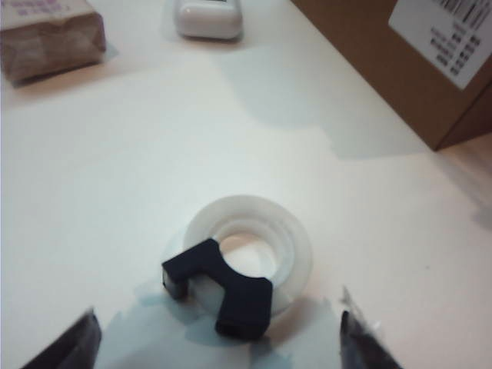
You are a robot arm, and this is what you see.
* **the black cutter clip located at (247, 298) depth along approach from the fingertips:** 1.8 centimetres
